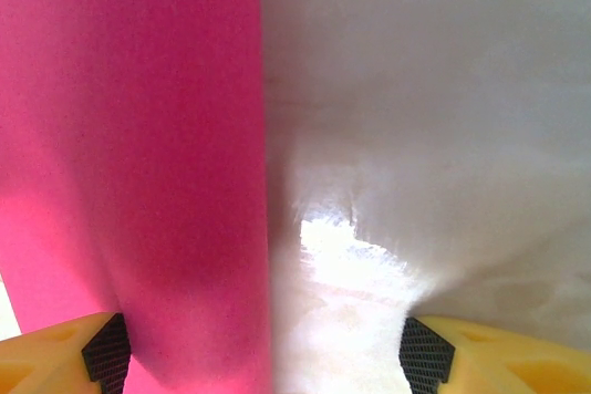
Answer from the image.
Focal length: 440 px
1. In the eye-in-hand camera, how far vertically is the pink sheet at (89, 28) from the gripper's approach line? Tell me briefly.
Shift 6.1 centimeters up to line up.
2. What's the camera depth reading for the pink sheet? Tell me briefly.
Roughly 7.7 centimeters from the viewpoint.
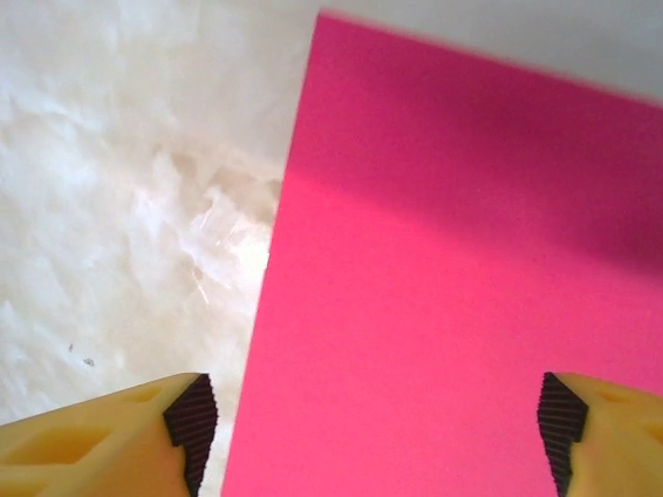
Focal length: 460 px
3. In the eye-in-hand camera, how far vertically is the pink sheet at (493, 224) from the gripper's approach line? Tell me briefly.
Shift 1.7 centimeters up to line up.
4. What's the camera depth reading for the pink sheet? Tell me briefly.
Roughly 12.5 centimeters from the viewpoint.
